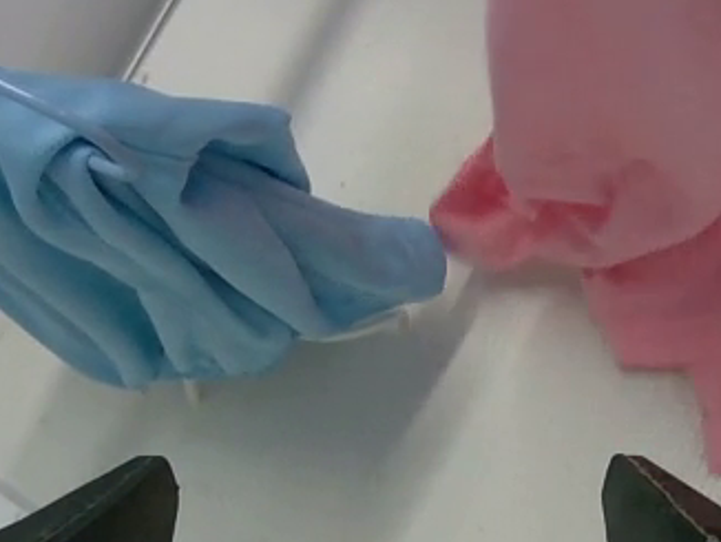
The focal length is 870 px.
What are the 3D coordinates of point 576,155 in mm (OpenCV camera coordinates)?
(78, -41, 313)

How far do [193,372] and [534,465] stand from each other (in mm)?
172

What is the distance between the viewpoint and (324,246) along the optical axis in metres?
0.35

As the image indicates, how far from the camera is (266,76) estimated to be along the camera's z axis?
0.60 metres

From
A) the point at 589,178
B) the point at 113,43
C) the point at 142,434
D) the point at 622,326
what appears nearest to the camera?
the point at 589,178

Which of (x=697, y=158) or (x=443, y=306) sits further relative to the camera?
(x=443, y=306)

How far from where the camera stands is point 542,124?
0.991ft

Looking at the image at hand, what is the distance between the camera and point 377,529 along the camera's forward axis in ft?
1.43

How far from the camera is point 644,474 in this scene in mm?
124

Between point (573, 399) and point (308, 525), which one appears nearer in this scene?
point (573, 399)

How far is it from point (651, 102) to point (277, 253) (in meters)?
0.15

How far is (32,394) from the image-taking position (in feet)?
1.91

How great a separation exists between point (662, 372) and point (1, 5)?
0.51 metres

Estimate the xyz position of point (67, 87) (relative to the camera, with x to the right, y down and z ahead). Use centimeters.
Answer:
(-8.4, -5.2, 26.4)

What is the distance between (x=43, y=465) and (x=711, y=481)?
406mm

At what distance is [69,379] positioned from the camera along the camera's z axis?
57.3cm

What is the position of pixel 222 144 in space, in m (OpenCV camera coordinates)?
(-0.045, -0.041, 0.295)

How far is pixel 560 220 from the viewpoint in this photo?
37.6cm

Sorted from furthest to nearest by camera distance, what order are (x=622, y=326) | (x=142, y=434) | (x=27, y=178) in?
(x=142, y=434) > (x=622, y=326) > (x=27, y=178)

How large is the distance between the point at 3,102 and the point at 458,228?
0.799 ft

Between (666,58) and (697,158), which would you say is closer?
(666,58)

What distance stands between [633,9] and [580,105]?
3.9 cm

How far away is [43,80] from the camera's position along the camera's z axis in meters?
0.26
